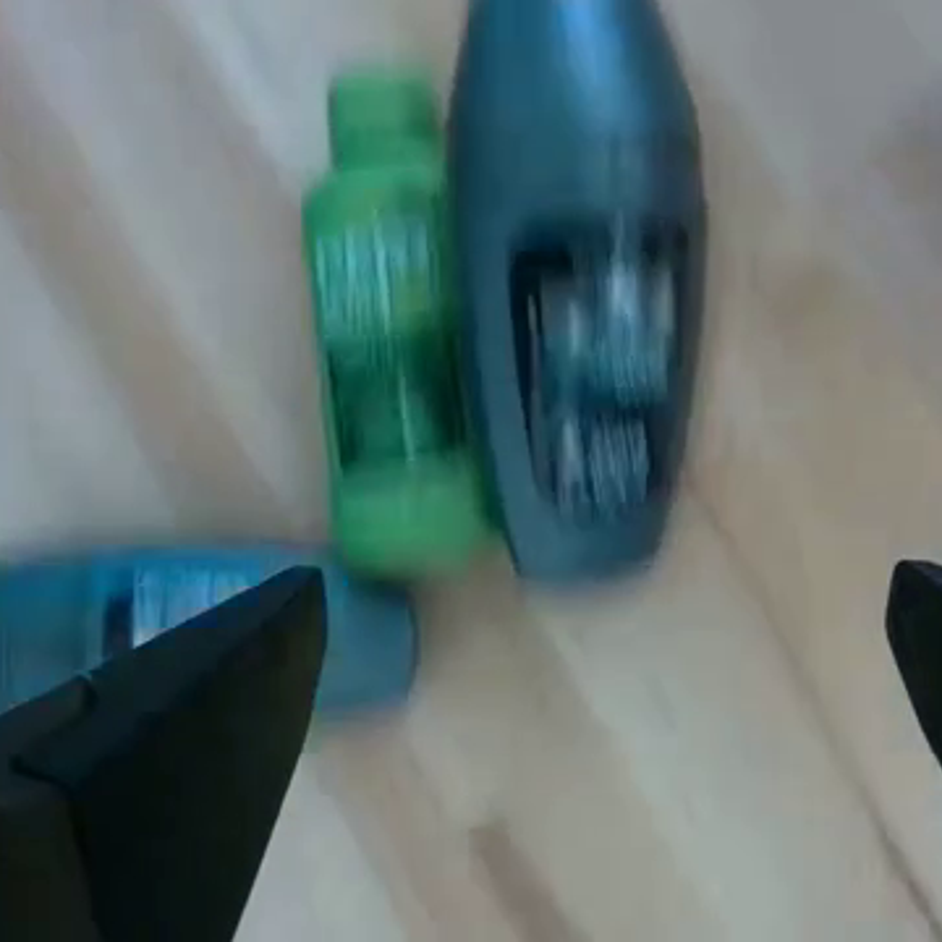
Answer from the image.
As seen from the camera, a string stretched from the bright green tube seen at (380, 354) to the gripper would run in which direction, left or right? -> right
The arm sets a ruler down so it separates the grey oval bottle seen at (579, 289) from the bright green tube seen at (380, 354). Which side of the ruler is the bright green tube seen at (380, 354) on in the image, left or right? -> left
